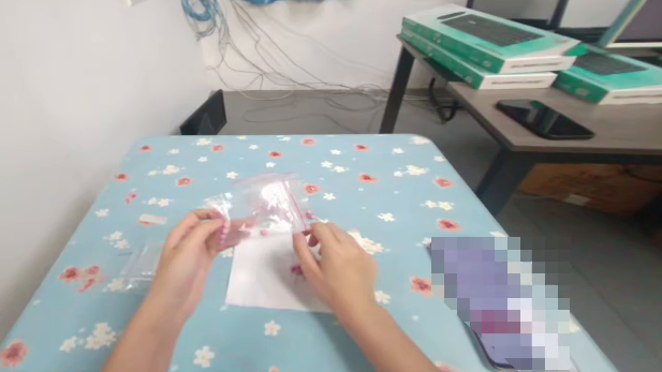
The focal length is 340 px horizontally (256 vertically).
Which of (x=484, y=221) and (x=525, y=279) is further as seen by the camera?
(x=484, y=221)

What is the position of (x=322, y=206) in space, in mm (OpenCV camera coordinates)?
(-16, 39, 562)

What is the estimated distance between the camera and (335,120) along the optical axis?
6.641ft

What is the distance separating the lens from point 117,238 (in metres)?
0.470

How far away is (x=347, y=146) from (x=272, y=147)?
0.145 meters

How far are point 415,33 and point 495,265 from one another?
0.902m

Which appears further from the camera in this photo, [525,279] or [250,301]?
[525,279]

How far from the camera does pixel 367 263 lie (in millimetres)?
428

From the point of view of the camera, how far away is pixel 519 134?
2.149ft

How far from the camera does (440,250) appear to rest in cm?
51.9

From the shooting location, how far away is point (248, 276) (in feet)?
1.508

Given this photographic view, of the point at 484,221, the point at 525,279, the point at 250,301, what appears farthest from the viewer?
the point at 484,221

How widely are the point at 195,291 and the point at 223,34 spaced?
196.8 cm

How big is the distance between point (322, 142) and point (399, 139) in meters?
0.149

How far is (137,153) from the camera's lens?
0.616 m

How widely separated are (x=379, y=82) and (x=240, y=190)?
6.528 ft

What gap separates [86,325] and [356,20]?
2108 millimetres

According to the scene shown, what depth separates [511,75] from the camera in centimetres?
78.2

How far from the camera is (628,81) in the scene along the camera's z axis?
0.772m

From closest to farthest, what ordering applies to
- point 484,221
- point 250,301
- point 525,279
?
point 250,301, point 525,279, point 484,221

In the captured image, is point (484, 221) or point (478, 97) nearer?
point (484, 221)

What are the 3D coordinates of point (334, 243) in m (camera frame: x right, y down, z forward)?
(0.000, 0.079, 0.420)

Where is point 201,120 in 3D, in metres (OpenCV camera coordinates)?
(-0.542, -0.362, 1.363)
